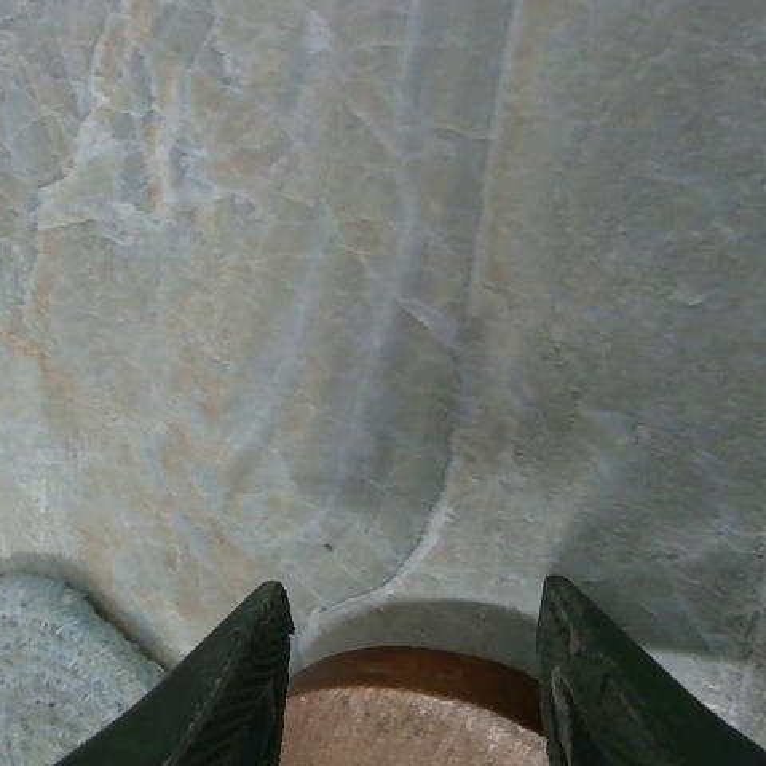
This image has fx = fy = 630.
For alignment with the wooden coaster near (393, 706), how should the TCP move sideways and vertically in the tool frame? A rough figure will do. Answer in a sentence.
That's 0 centimeters to the left and 2 centimeters down.
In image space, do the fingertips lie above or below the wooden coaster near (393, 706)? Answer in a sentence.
The fingertips appear above the wooden coaster near (393, 706) in the picture.
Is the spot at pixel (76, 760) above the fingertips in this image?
No.
